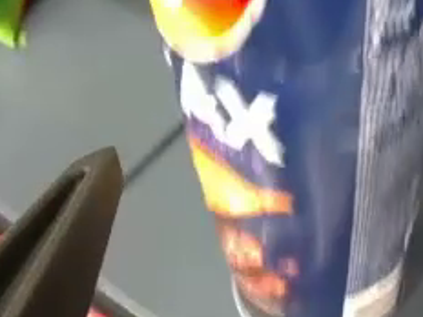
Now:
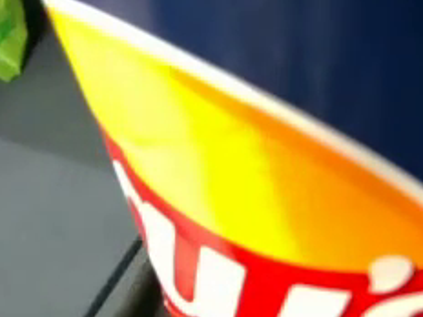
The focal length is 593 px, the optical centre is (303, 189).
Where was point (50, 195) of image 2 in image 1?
[148, 55]
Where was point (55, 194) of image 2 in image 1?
[153, 54]
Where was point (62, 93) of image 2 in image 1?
out of view
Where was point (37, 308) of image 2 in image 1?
[123, 138]
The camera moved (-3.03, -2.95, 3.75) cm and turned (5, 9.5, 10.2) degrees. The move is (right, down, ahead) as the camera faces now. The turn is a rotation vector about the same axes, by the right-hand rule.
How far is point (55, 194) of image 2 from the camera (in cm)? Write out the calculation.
In image 1: (153, 54)
Lens distortion: small
Without the rotation = (153, 54) rotated by (-5, -9.5, -10.2) degrees = (28, 140)
Shift in y = 140 - 194 = -54 px
Pixels from centre = 140 - 189 = -49 px
Depth = (focal length × move down - pixels from centre × move ahead) / shift = (593 × (-2.95) - (-49) × 3.75) / (-54) = (-1749.35 - (-183.75)) / (-54) = -1565.6 / (-54) = 29.0 cm
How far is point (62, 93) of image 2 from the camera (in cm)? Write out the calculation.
In image 1: out of view, so can't triangulate
Estimated depth ≈ 32.7 cm
